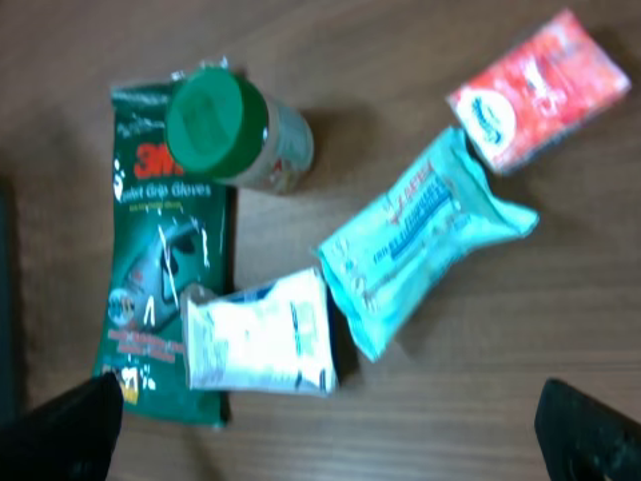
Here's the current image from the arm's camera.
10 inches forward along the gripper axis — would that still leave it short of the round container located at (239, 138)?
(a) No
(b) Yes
a
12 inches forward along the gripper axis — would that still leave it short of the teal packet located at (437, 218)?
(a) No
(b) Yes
a
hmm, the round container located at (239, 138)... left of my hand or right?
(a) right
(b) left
b
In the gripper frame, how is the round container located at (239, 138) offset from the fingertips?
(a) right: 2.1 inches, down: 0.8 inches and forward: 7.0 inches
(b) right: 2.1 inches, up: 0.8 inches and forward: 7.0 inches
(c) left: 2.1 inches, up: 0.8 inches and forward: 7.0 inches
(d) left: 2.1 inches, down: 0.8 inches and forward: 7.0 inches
c
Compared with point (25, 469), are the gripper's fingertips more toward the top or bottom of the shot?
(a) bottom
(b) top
b
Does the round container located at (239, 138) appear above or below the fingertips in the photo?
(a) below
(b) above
b
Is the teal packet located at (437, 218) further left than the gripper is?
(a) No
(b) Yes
a
